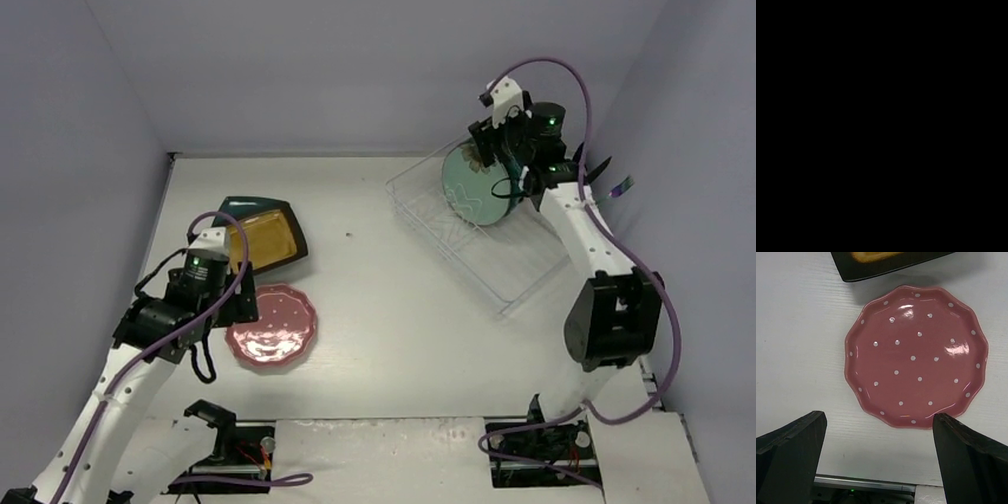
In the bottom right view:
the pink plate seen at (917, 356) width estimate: 7.6 in
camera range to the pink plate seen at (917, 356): 12.1 in
